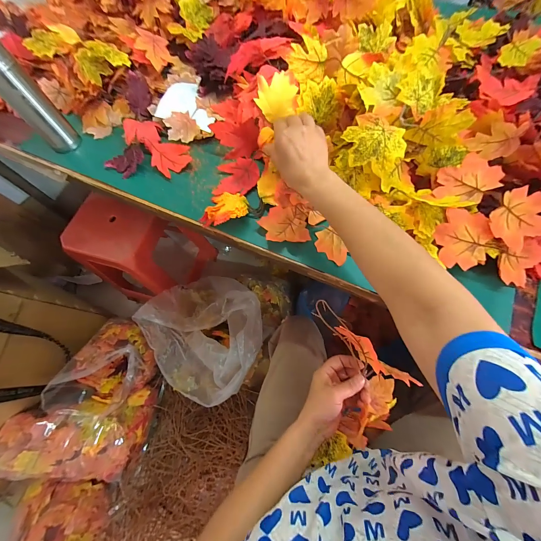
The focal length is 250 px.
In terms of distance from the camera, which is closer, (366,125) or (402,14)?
(366,125)

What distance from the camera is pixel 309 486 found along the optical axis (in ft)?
1.040

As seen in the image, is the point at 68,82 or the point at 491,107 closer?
the point at 491,107

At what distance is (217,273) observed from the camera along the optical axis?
127.1 cm

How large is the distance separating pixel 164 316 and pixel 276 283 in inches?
16.96

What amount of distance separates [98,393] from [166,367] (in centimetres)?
28.4

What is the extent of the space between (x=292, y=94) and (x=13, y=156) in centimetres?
68.0

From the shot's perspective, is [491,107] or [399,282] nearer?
[399,282]

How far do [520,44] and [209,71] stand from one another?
26.33 inches

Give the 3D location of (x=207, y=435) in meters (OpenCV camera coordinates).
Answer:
(-0.222, 0.582, 0.876)

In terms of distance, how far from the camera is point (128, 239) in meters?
0.792

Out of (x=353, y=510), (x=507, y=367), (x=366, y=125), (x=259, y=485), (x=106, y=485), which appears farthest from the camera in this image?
(x=106, y=485)

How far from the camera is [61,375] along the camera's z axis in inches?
29.90

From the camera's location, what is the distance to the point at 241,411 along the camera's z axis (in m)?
0.845

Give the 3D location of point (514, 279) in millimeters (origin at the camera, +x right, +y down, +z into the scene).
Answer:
(375, 14, 382)

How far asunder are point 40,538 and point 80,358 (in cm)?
48.5

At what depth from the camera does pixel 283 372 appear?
21.87 inches

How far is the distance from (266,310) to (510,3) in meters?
1.235

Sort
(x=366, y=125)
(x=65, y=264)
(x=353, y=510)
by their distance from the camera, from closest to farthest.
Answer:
(x=353, y=510) < (x=366, y=125) < (x=65, y=264)

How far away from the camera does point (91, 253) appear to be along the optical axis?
813 millimetres

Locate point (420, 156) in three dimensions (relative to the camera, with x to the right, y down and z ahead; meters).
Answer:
(0.257, -0.195, 0.426)

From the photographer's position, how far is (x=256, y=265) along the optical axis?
122.3cm

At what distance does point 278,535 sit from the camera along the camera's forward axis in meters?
0.247
